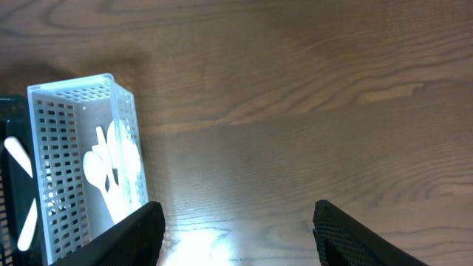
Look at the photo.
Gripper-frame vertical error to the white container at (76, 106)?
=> Down 59 millimetres
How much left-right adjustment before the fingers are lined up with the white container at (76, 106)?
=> Left 275 millimetres
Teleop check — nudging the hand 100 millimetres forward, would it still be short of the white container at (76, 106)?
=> Yes
